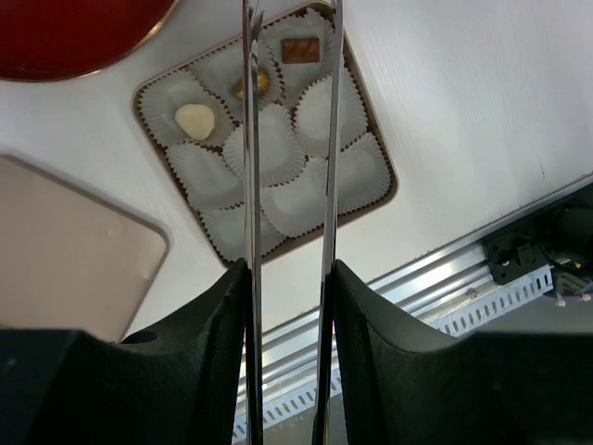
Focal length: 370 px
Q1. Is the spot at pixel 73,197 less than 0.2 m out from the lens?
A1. no

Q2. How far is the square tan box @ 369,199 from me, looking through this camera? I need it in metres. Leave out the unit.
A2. 0.361

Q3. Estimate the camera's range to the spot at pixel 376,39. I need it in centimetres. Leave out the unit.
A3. 34.4

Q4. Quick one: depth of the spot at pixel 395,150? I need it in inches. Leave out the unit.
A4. 15.0

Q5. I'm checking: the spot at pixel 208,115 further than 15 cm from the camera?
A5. yes

